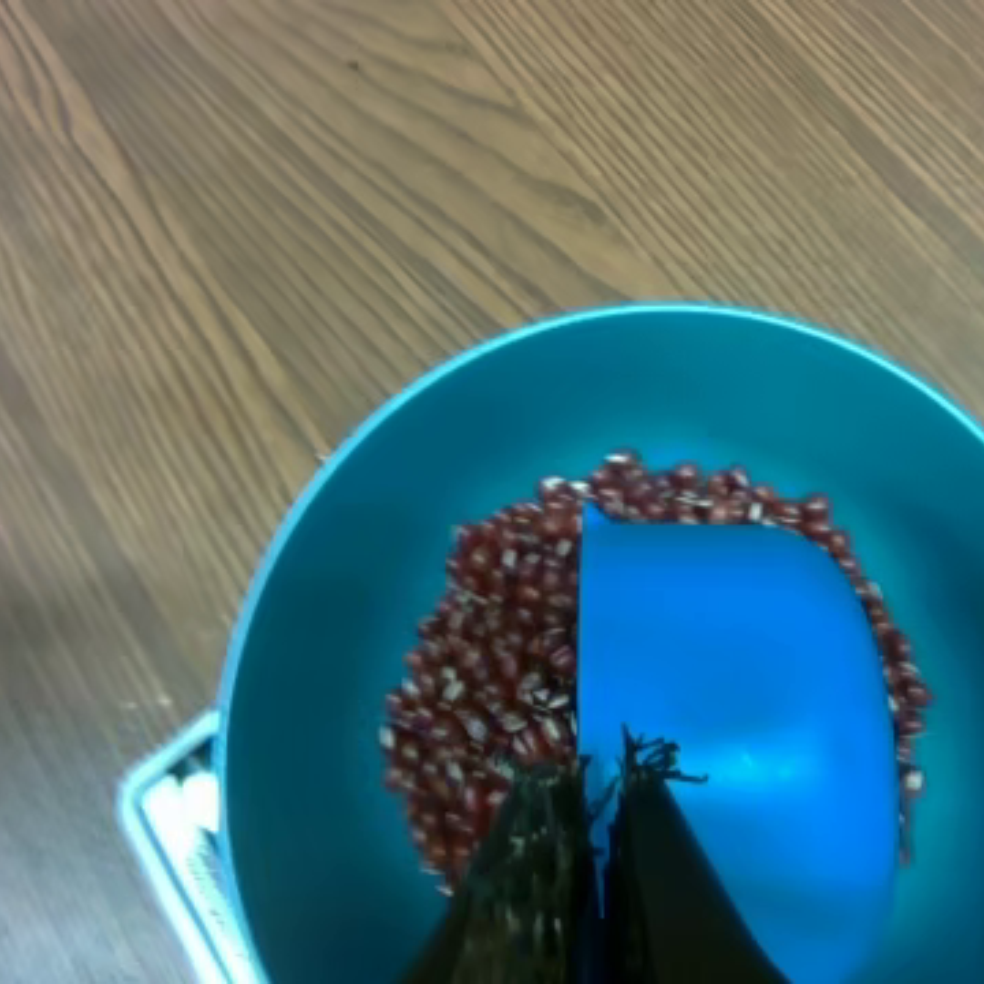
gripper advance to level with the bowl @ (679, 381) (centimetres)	12
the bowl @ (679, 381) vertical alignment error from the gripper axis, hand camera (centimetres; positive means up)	1
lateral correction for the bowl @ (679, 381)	right
